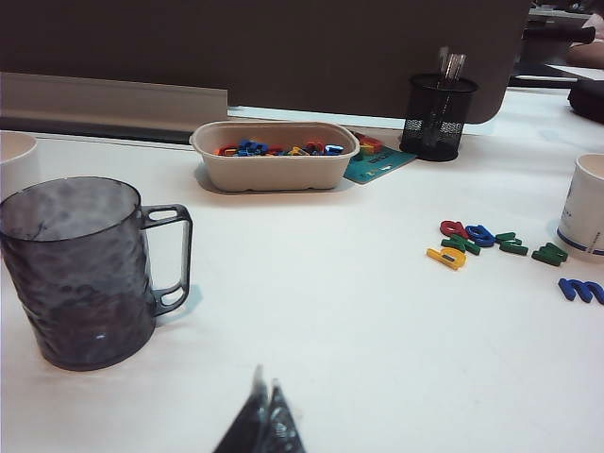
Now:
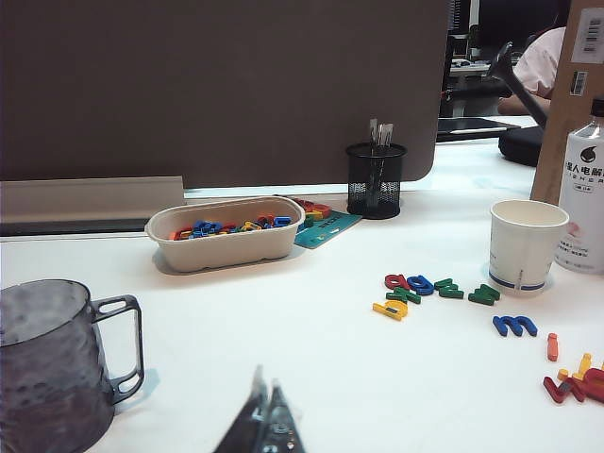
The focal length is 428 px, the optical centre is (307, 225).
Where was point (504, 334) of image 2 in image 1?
[571, 299]
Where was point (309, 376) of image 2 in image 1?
[357, 314]
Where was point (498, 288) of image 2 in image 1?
[566, 249]
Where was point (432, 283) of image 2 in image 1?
[493, 235]
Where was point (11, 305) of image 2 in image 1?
[54, 200]
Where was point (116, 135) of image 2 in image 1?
[162, 36]
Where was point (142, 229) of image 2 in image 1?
[185, 141]
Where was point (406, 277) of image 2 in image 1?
[464, 226]
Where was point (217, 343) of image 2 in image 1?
[261, 267]
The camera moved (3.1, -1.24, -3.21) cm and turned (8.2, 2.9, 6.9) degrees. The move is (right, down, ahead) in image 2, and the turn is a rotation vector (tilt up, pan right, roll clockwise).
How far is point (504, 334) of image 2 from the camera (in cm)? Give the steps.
Same point in image 1: (571, 299)
Lens distortion: small
Corrected for the turn = (571, 299) rotated by (-8.2, -2.9, -6.9) degrees = (560, 329)
Shift in x = 560 − 504 = 56 px
Pixels from centre = 560 − 307 = 253 px
Depth = (focal length × move right − pixels from centre × move ahead) ÷ shift = (428 × 3.1 − 253 × (-3.21)) ÷ 56 = (1326.8 − (-812.13)) ÷ 56 = 2138.93 ÷ 56 = 38.2 cm
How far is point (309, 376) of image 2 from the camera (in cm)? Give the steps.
Same point in image 1: (357, 314)
Lens distortion: small
Corrected for the turn = (357, 314) rotated by (-8.2, -2.9, -6.9) degrees = (351, 374)
Shift in x = 351 − 309 = 42 px
Pixels from centre = 351 − 307 = 44 px
Depth = (focal length × move right − pixels from centre × move ahead) ÷ shift = (428 × 3.1 − 44 × (-3.21)) ÷ 42 = (1326.8 − (-141.24)) ÷ 42 = 1468.04 ÷ 42 = 35.0 cm
